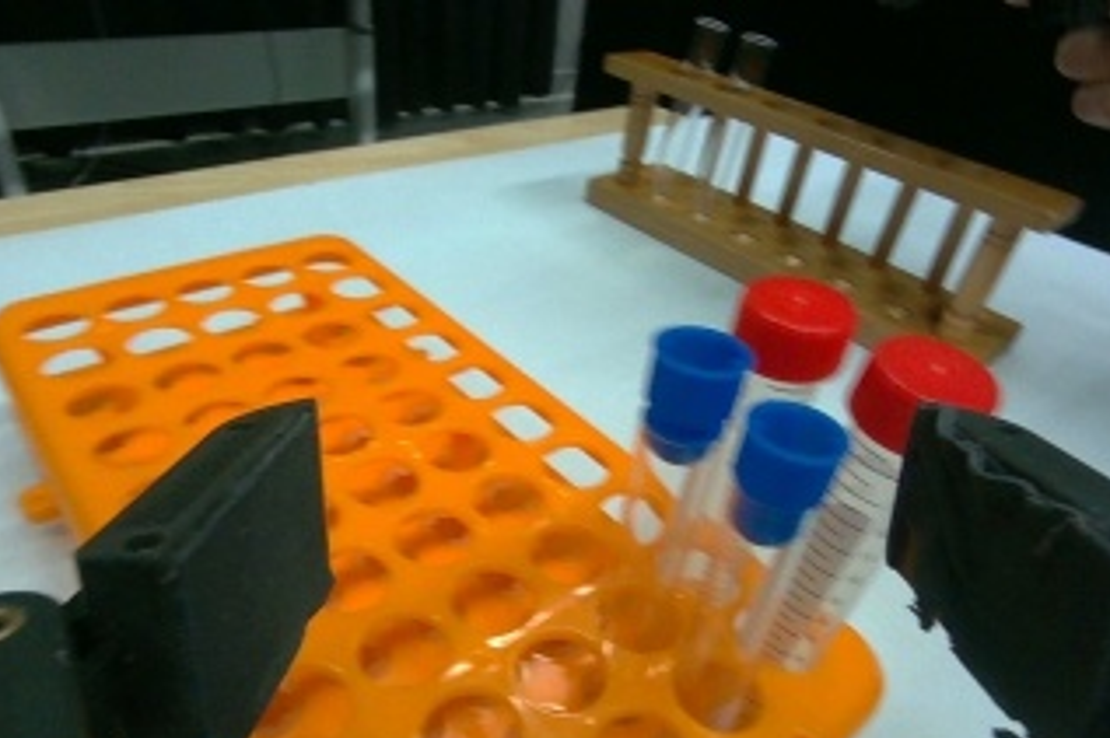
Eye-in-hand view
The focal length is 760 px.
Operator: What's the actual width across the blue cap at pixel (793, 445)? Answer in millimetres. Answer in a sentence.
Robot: Measured across, the blue cap at pixel (793, 445) comes to 13 millimetres.
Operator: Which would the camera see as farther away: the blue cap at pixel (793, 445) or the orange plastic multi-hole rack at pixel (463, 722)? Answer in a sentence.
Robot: Of the pair the blue cap at pixel (793, 445) and the orange plastic multi-hole rack at pixel (463, 722), the one farther out is the orange plastic multi-hole rack.
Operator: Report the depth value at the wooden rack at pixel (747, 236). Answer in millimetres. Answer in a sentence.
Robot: The estimated depth of the wooden rack at pixel (747, 236) from the camera is 422 millimetres.
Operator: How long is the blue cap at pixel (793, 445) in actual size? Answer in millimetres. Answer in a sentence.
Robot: The longest visible dimension of the blue cap at pixel (793, 445) is 23 millimetres.
